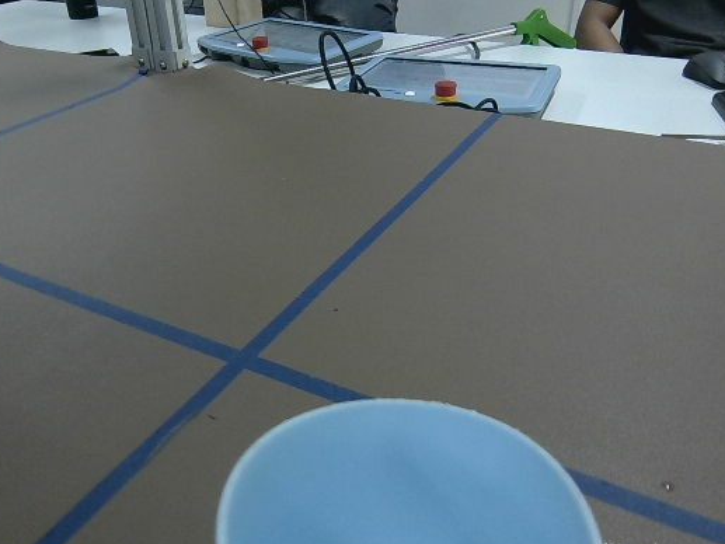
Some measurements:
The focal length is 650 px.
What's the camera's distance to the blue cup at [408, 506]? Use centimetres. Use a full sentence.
Relative to the camera, the blue cup at [408, 506] sits at a depth of 16.0 centimetres.
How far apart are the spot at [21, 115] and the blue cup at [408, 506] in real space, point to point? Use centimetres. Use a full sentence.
Taking depth into account, the spot at [21, 115] and the blue cup at [408, 506] are 62.8 centimetres apart.
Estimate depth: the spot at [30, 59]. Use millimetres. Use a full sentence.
The spot at [30, 59] lies at roughly 818 millimetres from the camera.
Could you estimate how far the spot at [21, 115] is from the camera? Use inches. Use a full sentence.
The camera is separated from the spot at [21, 115] by 24.9 inches.
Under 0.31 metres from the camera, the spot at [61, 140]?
no
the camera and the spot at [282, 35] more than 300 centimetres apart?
no
